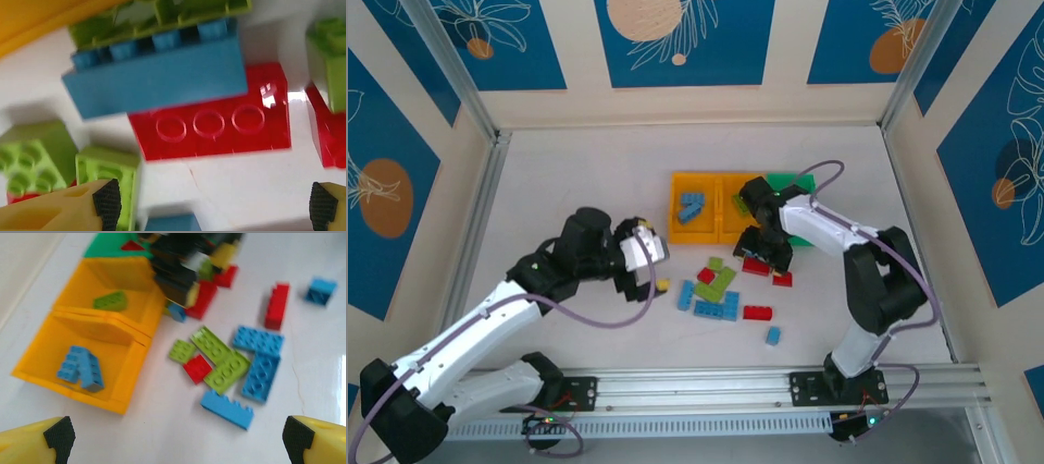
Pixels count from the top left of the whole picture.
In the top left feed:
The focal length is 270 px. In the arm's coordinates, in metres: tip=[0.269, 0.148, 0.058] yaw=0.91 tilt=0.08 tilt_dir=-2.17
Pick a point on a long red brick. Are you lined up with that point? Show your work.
Long red brick: at (213, 112)
Spot straight below the gripper: (220, 149)
Gap right in the image: about -0.003 m
Gap up in the image: about 0.018 m
Image right, in the arm's axes = (cos(yaw), sin(yaw)) = (cos(0.91), sin(0.91)) = (0.614, 0.790)
Image up, in the arm's axes = (-sin(yaw), cos(yaw)) = (-0.790, 0.614)
Move = gap right * image right + gap up * image up = -0.003 * (0.614, 0.790) + 0.018 * (-0.790, 0.614) = (-0.016, 0.009) m
New position = tip + move = (0.269, 0.148) + (-0.016, 0.009) = (0.253, 0.157) m
Distance to move = sqrt((-0.016)^2 + 0.009^2) = 0.018 m
Lined up (within 0.02 m)? 0.018 < 0.02, so yes
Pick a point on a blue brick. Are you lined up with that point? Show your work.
Blue brick: at (155, 76)
Spot straight below the gripper: (220, 149)
Gap right in the image: about -0.022 m
Gap up in the image: about 0.038 m
Image right, in the arm's axes = (cos(yaw), sin(yaw)) = (cos(0.91), sin(0.91)) = (0.614, 0.790)
Image up, in the arm's axes = (-sin(yaw), cos(yaw)) = (-0.790, 0.614)
Move = gap right * image right + gap up * image up = -0.022 * (0.614, 0.790) + 0.038 * (-0.790, 0.614) = (-0.044, 0.006) m
New position = tip + move = (0.269, 0.148) + (-0.044, 0.006) = (0.225, 0.154) m
Distance to move = sqrt((-0.044)^2 + 0.006^2) = 0.044 m
Lined up (within 0.02 m)? 0.044 >= 0.02, so no
